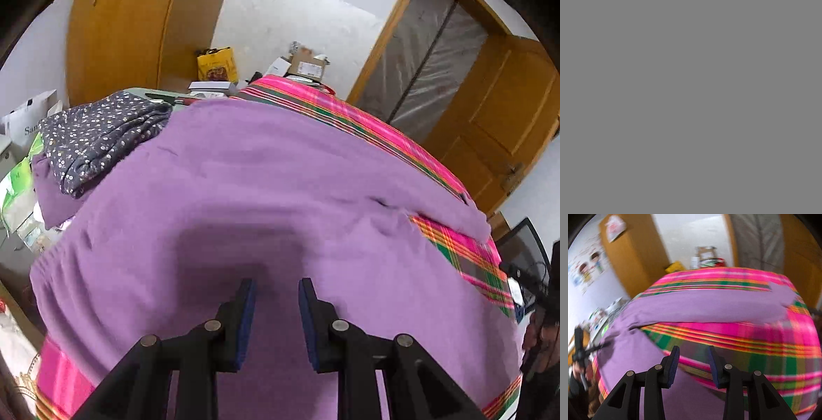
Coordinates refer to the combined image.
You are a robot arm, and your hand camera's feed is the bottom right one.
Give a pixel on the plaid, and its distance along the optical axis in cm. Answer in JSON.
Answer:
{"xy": [774, 345], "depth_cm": 13.7}

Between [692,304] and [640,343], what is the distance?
17.0 centimetres

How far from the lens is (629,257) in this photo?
0.777 metres

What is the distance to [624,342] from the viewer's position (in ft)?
0.835

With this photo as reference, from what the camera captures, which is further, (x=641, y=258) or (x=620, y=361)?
(x=641, y=258)

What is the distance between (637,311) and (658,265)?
1144mm

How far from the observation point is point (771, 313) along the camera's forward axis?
17.1 centimetres

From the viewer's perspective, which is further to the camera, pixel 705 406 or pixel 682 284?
pixel 682 284

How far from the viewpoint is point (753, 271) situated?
1.167 feet

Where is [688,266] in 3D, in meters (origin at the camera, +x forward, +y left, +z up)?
(1.323, 0.105, 0.857)

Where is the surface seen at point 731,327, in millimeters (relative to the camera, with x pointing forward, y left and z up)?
(197, -76, -9)

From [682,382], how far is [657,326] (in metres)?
0.172

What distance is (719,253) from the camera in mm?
997

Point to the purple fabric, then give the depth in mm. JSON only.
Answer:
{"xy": [635, 353], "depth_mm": 207}

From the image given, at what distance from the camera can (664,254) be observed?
1179 millimetres

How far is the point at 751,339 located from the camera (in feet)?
0.535

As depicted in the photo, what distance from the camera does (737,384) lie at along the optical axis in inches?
2.17

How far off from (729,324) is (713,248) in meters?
1.209

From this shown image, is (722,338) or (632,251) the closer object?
(722,338)
